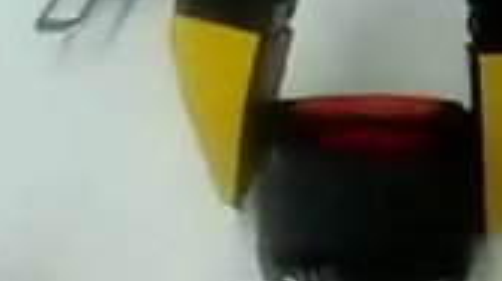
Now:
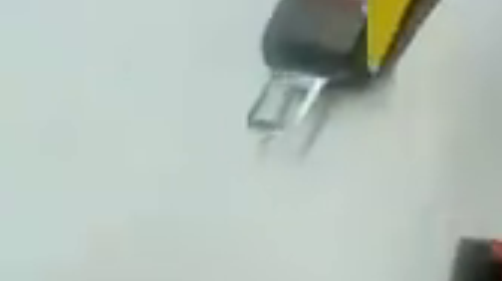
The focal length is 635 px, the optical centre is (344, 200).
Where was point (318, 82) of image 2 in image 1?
out of view
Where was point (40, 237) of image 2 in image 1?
out of view
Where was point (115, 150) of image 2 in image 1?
out of view
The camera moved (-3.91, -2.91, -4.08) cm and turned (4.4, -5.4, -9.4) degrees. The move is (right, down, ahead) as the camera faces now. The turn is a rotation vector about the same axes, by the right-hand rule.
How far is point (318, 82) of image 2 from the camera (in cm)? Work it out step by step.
Match in image 1: out of view, so can't triangulate
Depth ~ 27.1 cm
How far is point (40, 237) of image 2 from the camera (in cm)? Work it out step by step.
Match in image 1: out of view, so can't triangulate
Depth ~ 23.1 cm
